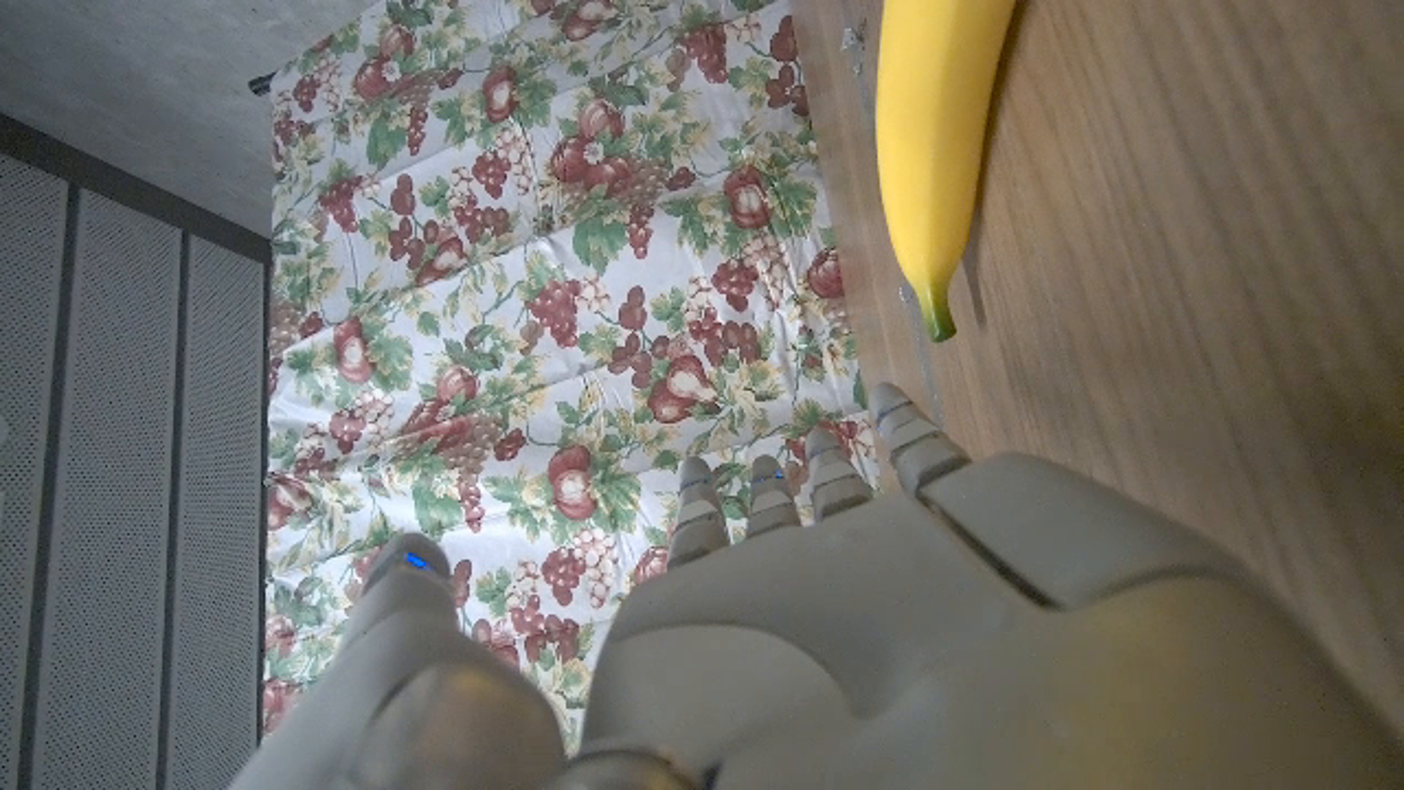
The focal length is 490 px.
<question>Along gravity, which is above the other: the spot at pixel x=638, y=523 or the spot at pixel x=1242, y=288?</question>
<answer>The spot at pixel x=638, y=523.</answer>
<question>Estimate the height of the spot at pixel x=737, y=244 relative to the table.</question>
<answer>4.7 inches.</answer>
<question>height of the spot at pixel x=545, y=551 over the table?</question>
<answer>16.8 inches.</answer>
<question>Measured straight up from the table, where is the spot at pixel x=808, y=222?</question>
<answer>1.0 inches.</answer>
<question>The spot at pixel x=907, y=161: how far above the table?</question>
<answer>1.3 inches.</answer>
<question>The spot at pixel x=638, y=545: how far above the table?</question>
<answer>11.7 inches.</answer>
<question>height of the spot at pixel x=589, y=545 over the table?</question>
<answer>14.3 inches.</answer>
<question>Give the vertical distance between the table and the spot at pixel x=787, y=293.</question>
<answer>2.7 inches.</answer>
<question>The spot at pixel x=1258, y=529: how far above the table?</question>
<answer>0.0 inches.</answer>
